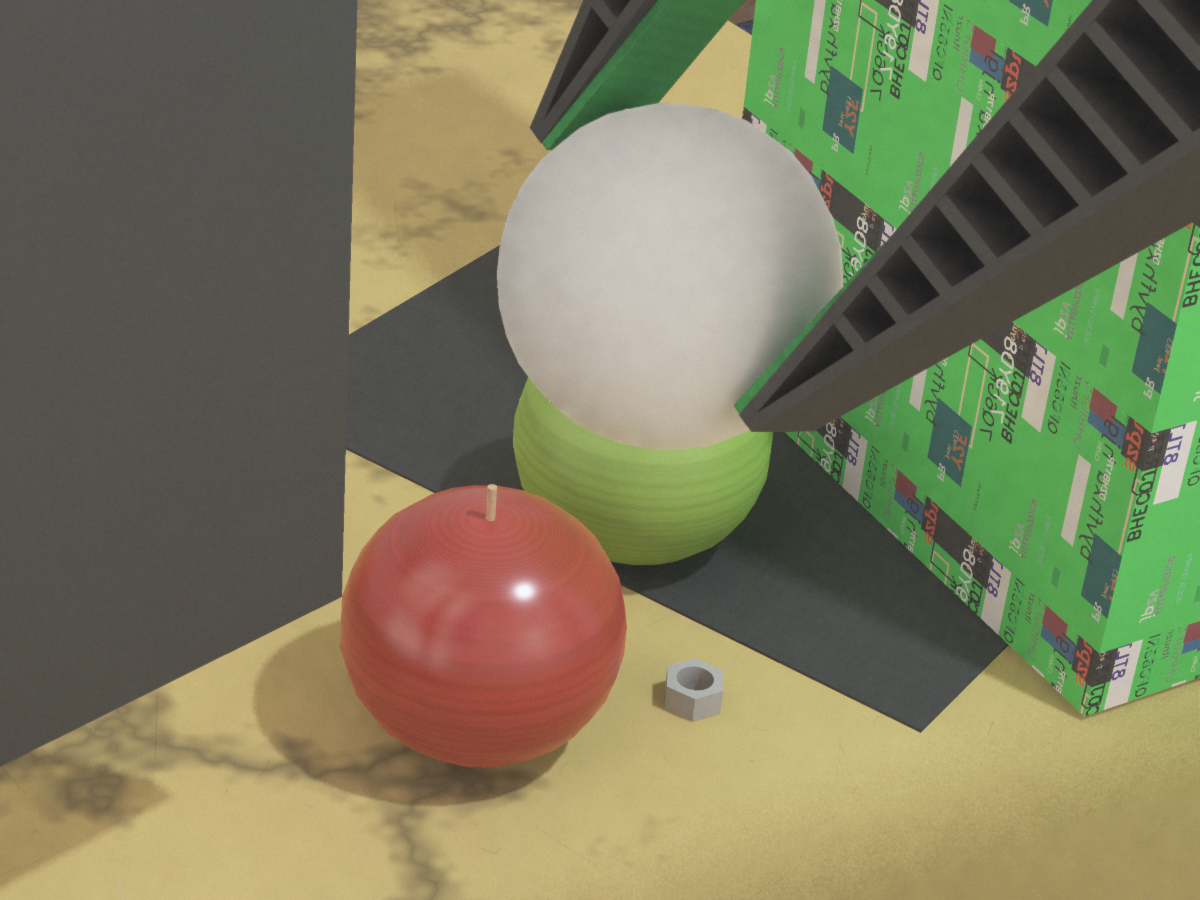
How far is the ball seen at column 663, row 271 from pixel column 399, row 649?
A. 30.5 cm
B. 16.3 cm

A.

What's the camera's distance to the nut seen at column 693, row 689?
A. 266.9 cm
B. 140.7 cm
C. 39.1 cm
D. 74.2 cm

D.

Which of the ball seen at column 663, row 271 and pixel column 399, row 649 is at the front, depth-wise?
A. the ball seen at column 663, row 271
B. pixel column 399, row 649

A.

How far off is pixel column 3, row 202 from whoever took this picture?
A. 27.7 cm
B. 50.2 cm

B.

